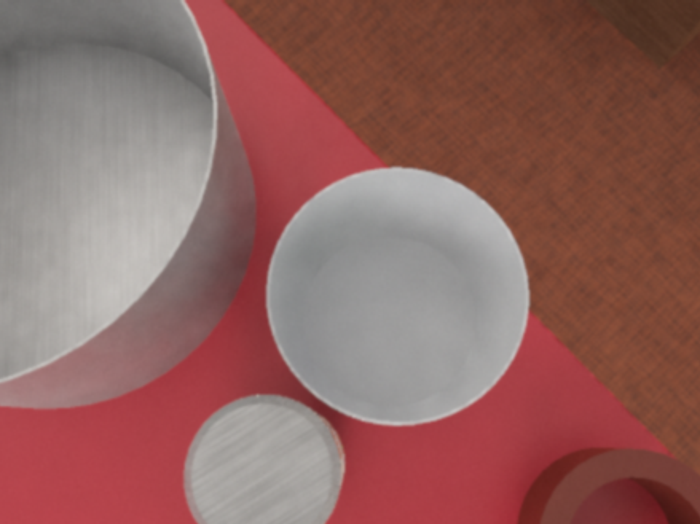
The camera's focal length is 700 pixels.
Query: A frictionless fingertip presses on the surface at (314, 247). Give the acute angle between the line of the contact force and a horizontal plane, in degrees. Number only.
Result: 12
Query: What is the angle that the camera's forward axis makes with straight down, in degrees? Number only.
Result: 14
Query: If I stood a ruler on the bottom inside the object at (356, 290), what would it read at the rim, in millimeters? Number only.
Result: 82
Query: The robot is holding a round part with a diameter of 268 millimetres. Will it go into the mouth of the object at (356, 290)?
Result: No
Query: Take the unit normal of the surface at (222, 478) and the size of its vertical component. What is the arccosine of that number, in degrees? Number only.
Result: 0
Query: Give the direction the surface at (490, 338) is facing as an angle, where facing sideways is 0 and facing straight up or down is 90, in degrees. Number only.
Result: 12
